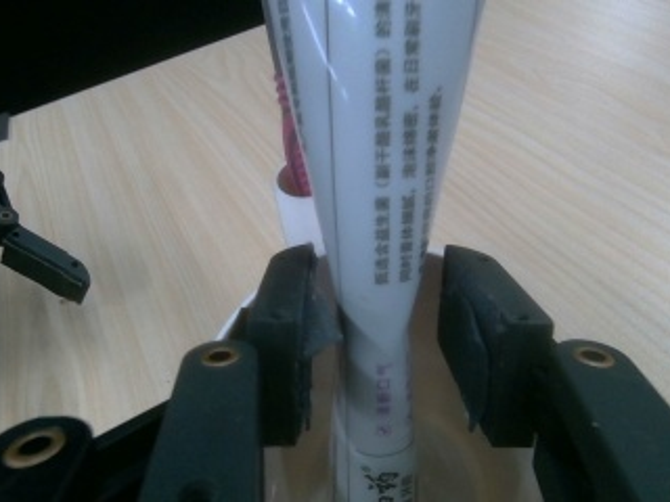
As far as I can tell, the tube at <386, 157> is 65 millimetres from the camera.
The camera is separated from the spot at <589, 254> by 224 millimetres.
Going straight from the spot at <585, 208> to the tube at <386, 157> covers 220 millimetres.
Straight-line distance, the spot at <250, 162> to the spot at <405, 122>: 255 millimetres.
The spot at <124, 49> and the spot at <589, 254> are 489 millimetres apart.
Along the camera's viewing axis, the spot at <124, 49> is 486 millimetres out.
The distance between the lens and the spot at <233, 408> is 56 millimetres.
Of the spot at <585, 208> and the spot at <405, 122>, the one in front from the camera's view is the spot at <405, 122>.
